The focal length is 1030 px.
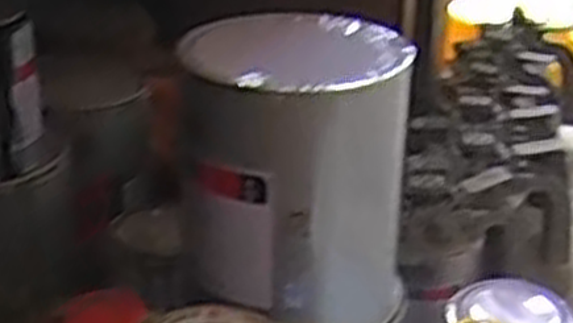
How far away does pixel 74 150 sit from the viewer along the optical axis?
0.947 meters

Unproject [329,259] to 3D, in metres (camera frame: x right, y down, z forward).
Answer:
(0.030, 0.067, 0.708)

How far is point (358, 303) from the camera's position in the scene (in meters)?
0.719

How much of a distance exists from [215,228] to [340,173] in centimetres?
10.0

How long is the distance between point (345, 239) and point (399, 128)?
85 millimetres

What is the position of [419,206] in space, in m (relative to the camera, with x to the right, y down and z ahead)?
(0.132, 0.044, 1.020)

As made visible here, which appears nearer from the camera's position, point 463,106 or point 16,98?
point 16,98

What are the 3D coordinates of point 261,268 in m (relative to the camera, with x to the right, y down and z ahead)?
(-0.017, 0.074, 0.710)

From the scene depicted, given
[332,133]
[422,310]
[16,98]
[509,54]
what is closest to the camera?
[332,133]

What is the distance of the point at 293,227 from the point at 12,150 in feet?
0.935

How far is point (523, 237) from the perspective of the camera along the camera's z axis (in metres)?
1.105

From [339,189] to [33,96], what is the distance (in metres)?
0.300

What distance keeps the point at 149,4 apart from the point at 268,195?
720 millimetres

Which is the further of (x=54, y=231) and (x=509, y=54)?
(x=509, y=54)

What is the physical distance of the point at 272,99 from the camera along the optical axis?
0.658 metres

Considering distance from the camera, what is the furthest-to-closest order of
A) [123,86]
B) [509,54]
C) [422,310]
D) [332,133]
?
[509,54], [123,86], [422,310], [332,133]

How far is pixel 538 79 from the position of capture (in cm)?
140.0

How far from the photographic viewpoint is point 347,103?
26.13 inches

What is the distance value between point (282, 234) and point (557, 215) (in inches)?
22.70

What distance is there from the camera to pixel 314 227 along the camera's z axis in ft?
2.296

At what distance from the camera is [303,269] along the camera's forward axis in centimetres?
70.6

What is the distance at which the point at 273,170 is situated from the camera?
26.65 inches

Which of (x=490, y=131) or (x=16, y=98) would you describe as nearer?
(x=16, y=98)
